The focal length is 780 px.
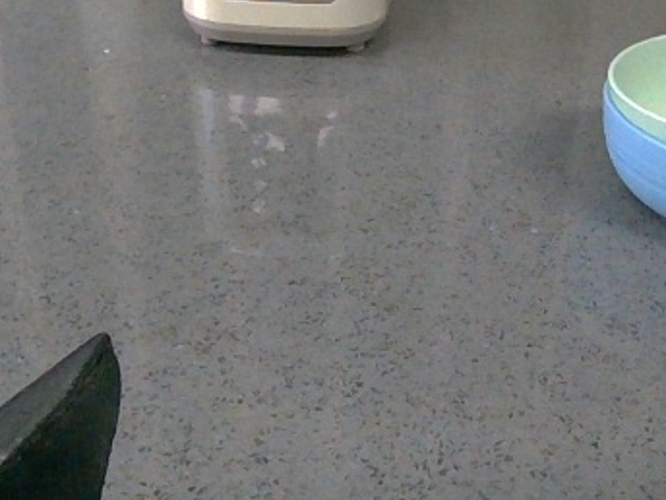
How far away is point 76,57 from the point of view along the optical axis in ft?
1.829

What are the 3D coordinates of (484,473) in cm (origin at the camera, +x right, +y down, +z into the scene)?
(5.1, 7.5, 26.3)

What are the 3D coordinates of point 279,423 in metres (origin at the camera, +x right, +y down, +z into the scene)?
(-0.019, 0.061, 0.281)

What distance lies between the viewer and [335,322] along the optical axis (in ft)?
1.064

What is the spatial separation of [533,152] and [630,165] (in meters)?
0.089

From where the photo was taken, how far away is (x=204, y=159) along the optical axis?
437 millimetres

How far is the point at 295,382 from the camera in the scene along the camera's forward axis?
296mm

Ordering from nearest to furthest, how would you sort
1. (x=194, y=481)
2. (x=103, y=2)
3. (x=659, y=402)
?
1. (x=194, y=481)
2. (x=659, y=402)
3. (x=103, y=2)

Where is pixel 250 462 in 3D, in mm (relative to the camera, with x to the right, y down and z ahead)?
(-28, 71, 268)

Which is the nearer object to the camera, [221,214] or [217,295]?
[217,295]

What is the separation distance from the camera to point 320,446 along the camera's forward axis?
273 mm

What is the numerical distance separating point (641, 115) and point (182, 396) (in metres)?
0.232

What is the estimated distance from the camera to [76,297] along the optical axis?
13.25 inches

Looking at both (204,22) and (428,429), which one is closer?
(428,429)

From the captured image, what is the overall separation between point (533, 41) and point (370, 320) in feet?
1.199

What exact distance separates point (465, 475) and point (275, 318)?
10.5 cm

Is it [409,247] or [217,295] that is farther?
[409,247]

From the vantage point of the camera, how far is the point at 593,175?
1.394 ft

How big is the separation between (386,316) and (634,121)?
14.8 centimetres

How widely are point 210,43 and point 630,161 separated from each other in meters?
0.337

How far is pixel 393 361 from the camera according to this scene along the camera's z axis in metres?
0.306

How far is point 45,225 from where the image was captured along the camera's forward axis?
0.382 meters

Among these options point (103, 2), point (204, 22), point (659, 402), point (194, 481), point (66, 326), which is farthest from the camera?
point (103, 2)
